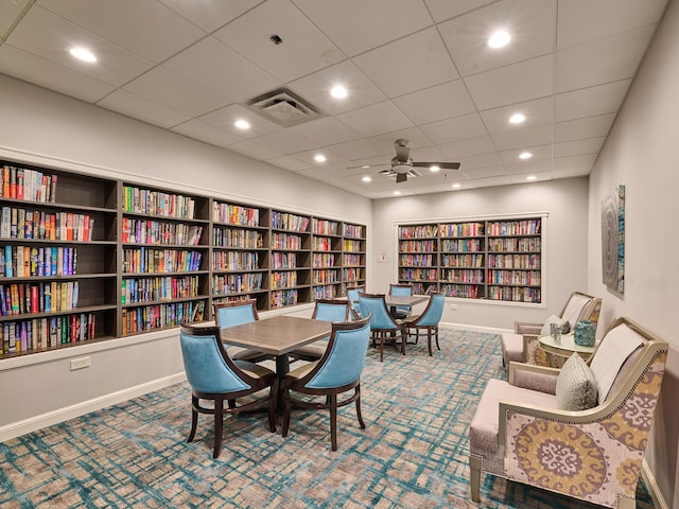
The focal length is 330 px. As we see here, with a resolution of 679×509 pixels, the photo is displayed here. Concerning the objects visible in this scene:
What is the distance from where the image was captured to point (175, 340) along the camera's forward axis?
3.73 meters

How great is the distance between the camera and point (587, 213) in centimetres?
549

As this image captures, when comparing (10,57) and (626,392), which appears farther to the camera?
(10,57)

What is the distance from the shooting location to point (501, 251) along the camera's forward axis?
6.27 metres

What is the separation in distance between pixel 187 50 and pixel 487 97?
7.81ft

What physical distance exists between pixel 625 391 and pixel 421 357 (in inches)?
124

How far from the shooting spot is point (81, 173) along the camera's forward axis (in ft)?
9.89

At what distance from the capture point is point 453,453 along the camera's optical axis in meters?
2.39

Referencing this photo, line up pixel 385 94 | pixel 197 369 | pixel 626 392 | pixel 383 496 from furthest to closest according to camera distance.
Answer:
pixel 385 94, pixel 197 369, pixel 383 496, pixel 626 392

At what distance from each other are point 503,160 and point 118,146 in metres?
4.71

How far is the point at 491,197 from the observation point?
20.9 ft

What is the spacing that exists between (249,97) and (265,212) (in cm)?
221

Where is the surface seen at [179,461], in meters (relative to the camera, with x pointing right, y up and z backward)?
(-1.09, -1.41, -2.26)

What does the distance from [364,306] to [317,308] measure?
89 cm

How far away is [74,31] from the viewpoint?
2072 mm

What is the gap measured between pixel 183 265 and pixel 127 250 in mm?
619

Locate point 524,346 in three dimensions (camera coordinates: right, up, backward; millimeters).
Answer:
(1835, -910, -3285)

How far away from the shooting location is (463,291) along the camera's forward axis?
6703mm

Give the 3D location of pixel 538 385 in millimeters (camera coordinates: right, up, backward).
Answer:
(1417, -933, -2361)

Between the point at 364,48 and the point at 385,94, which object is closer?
the point at 364,48

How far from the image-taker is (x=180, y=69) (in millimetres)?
2488

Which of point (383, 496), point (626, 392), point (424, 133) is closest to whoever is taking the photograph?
point (626, 392)

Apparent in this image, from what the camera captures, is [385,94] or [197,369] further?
[385,94]
